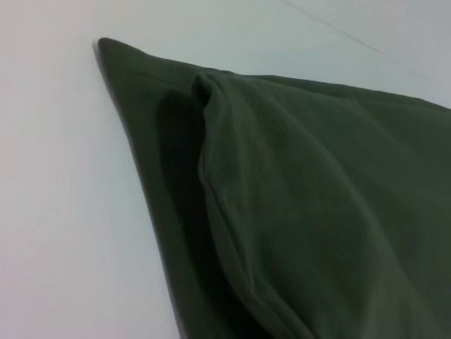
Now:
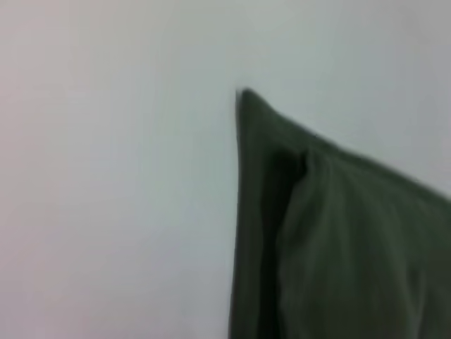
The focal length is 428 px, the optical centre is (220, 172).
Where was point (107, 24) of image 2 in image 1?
out of view
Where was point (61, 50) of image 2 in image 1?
out of view
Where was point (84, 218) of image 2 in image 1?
out of view
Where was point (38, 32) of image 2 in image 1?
out of view
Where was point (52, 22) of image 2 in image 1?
out of view
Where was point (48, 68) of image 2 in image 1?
out of view
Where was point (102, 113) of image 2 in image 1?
out of view
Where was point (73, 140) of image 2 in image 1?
out of view
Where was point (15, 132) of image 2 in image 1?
out of view
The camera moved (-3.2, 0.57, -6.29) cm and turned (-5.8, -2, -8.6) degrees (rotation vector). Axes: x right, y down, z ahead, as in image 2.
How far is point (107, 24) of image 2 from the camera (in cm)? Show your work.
Match in image 1: out of view, so can't triangulate
Depth ≈ 24.7 cm
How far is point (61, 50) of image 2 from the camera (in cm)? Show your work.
Match in image 1: out of view, so can't triangulate
Depth ≈ 22.5 cm
